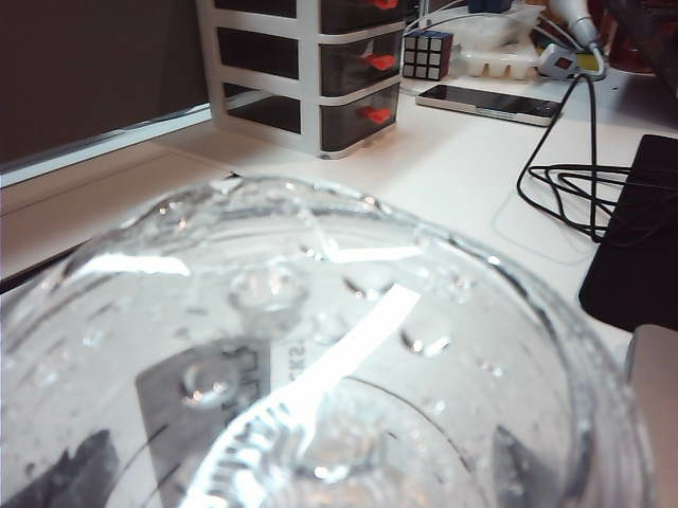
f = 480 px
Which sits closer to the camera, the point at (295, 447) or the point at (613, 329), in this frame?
point at (295, 447)

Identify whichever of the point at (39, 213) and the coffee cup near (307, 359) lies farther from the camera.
point at (39, 213)

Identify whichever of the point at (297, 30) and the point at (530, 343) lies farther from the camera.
point at (297, 30)

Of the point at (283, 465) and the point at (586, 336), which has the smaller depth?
point at (283, 465)

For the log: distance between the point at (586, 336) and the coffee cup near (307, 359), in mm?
145

